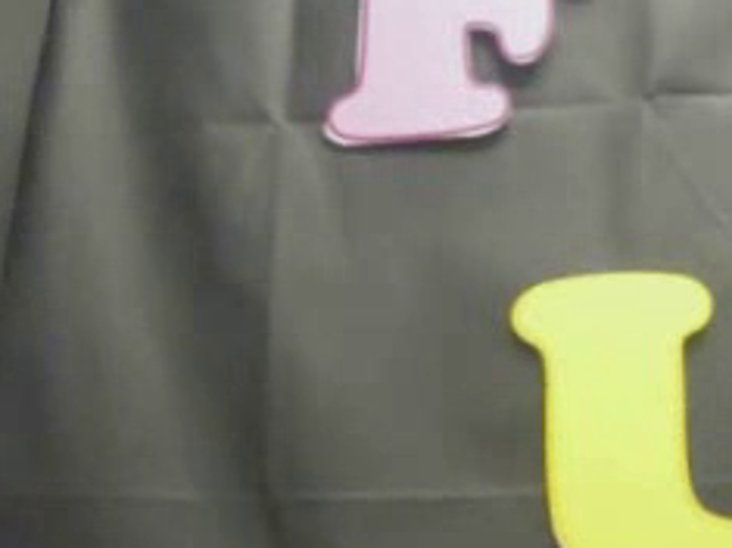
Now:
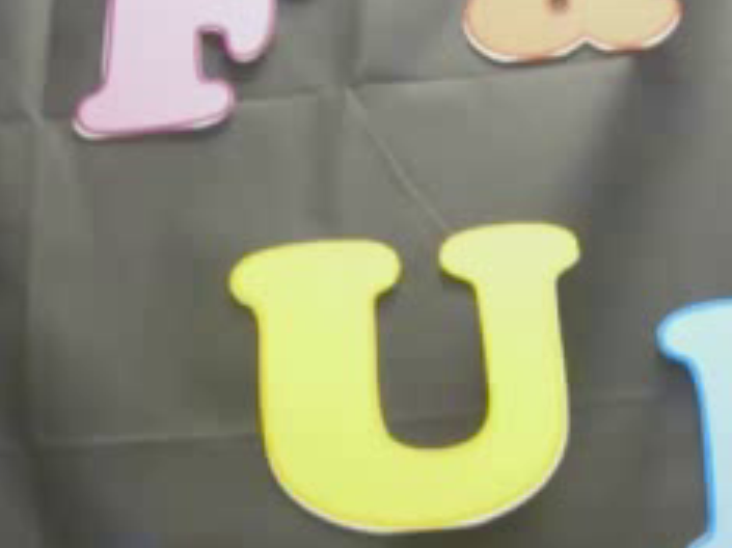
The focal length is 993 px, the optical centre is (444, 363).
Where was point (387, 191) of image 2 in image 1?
[691, 217]
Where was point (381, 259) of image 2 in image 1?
[690, 296]
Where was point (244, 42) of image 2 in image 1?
[520, 42]
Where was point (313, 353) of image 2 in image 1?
[610, 403]
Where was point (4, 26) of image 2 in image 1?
[240, 19]
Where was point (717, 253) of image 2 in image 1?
out of view
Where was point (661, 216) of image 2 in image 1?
out of view
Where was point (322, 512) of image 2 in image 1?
out of view
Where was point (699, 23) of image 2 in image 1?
out of view
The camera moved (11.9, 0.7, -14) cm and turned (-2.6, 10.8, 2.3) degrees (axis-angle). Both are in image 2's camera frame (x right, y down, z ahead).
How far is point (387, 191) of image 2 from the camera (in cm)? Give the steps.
Same point in image 1: (691, 217)
Lens distortion: too large to triangulate
Estimated depth: about 106.5 cm
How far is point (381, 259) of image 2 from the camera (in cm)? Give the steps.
Same point in image 1: (690, 296)
Lens distortion: too large to triangulate
Estimated depth: about 103.2 cm
